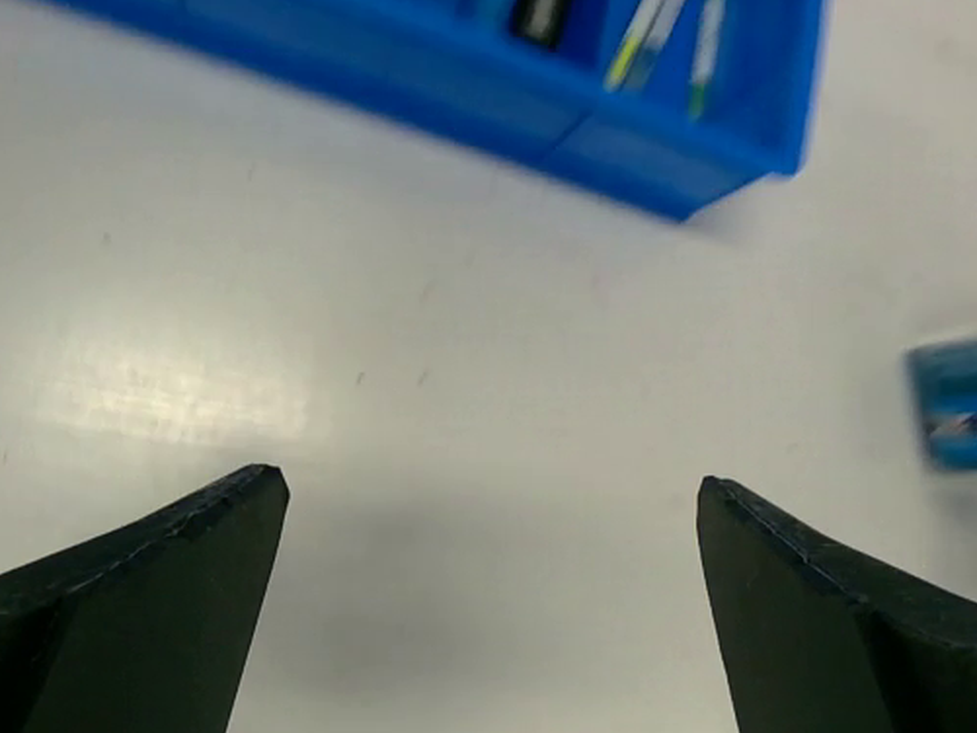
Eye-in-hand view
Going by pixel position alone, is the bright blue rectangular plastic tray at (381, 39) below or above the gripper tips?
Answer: Above.
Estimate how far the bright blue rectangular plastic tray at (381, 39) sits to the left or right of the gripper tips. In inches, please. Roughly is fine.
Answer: 2 in to the left.
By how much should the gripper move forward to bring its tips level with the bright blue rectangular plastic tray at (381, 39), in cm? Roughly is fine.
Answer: 21 cm.
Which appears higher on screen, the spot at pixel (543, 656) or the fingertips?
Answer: The fingertips.
